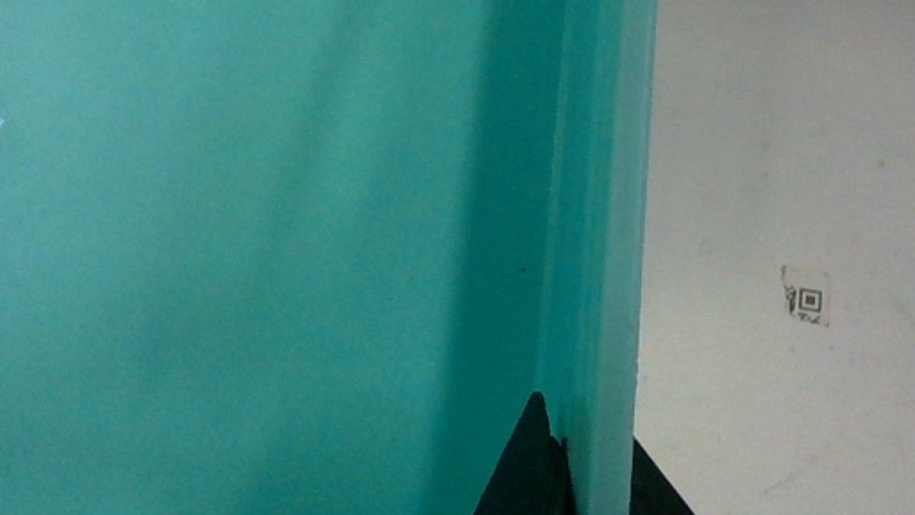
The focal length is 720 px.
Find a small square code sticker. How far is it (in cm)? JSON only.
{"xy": [805, 285], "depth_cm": 25.5}
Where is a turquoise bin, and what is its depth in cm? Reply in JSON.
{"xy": [285, 83], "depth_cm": 19.0}
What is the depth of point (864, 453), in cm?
24.0
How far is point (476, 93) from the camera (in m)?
0.190
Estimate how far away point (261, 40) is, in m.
0.192
